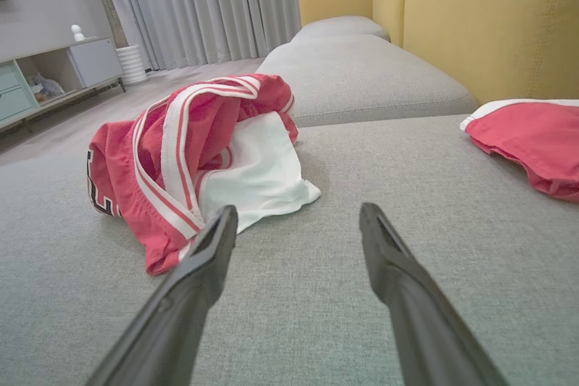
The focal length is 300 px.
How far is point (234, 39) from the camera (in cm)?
348.7
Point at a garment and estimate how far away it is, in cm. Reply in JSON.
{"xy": [191, 159], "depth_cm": 23.5}
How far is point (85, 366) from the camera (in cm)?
17.4
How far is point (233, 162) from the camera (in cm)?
26.3
